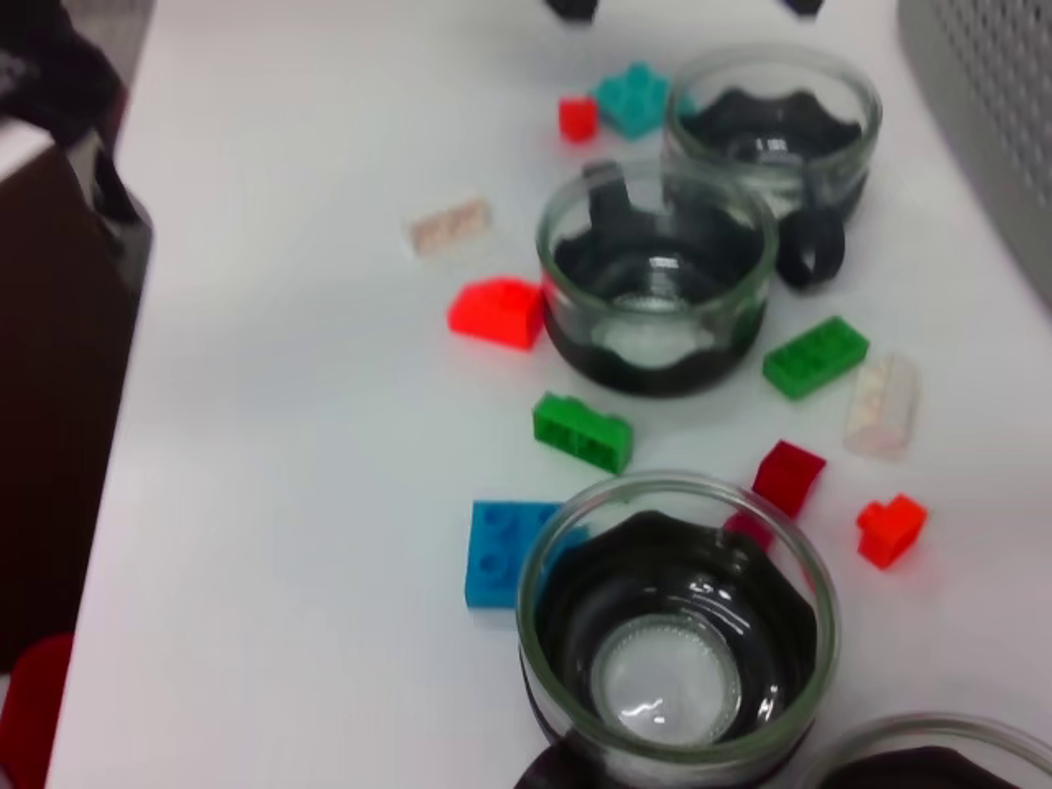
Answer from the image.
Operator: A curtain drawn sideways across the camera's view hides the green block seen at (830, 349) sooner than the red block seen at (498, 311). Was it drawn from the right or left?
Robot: right
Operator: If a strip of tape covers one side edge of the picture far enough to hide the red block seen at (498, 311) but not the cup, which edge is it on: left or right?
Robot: left
